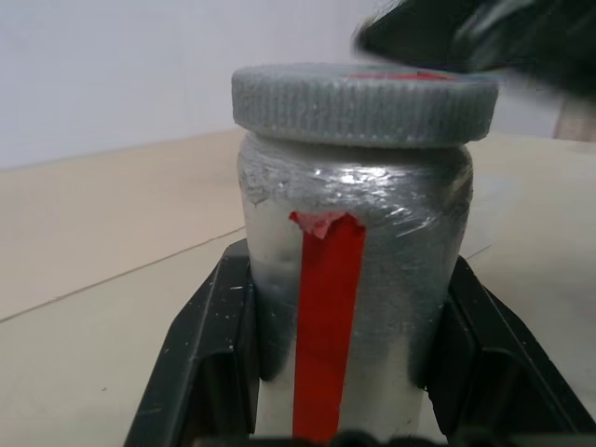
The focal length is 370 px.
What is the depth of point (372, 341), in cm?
6.5
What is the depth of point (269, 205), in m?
0.062
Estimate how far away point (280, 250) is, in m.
0.063
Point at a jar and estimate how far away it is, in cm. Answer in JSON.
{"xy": [358, 307], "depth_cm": 6.2}
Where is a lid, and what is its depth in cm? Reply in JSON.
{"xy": [363, 101], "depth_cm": 5.2}
